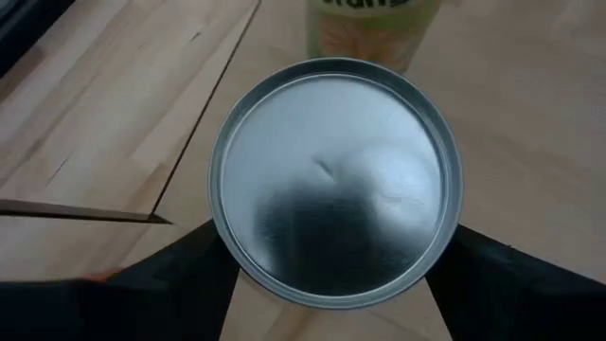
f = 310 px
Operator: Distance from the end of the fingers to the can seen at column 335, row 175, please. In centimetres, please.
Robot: 3.0 cm
